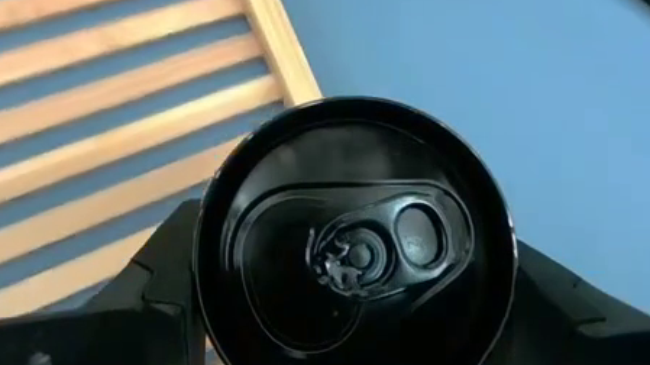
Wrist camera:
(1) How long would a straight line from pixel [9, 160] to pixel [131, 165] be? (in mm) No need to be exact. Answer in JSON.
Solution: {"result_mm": 55}
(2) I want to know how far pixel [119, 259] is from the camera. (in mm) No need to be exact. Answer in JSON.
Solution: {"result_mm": 226}
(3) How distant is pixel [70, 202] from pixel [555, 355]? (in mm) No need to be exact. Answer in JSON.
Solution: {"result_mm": 219}
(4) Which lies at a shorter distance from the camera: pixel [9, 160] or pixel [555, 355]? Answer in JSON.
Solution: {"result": "pixel [555, 355]"}
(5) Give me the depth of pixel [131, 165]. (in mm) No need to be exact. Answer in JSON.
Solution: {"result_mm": 232}
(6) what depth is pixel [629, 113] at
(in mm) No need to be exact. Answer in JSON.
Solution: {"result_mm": 344}
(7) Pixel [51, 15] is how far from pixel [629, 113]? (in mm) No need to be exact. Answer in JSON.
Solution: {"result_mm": 382}
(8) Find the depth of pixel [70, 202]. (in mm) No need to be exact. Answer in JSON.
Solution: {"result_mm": 221}
